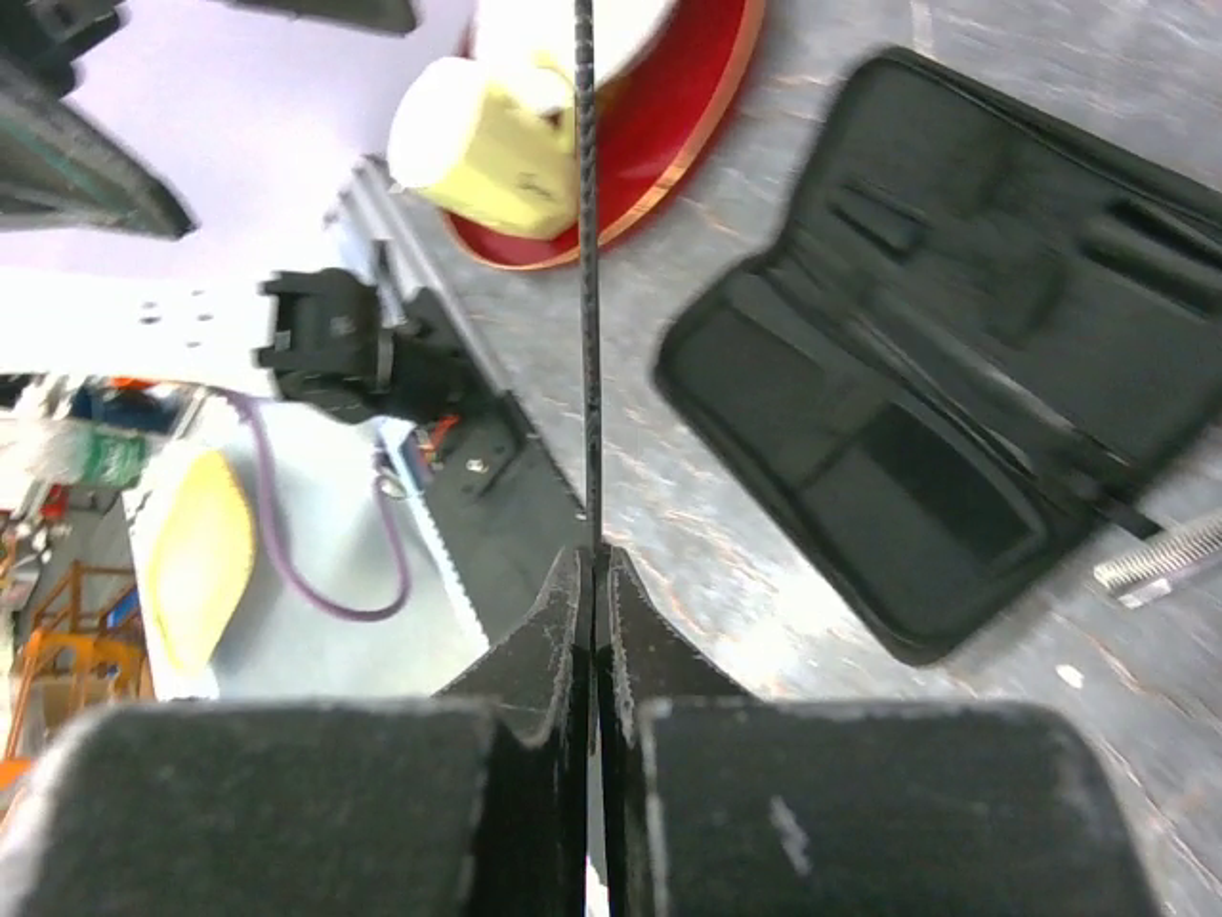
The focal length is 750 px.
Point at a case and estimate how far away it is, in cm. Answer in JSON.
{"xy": [951, 373], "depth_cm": 33.7}
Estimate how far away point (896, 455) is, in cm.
34.7
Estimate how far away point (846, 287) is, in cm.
37.7
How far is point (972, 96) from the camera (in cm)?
31.8
